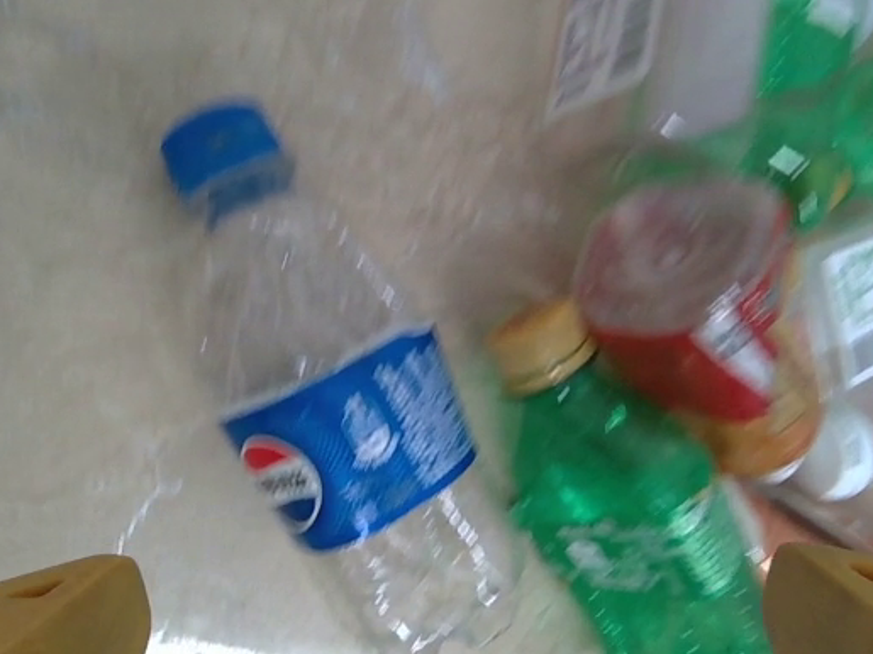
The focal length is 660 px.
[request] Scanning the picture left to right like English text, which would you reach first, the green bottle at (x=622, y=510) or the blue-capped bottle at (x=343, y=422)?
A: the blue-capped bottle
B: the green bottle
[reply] A
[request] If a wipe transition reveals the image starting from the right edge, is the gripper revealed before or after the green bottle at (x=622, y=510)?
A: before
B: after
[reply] B
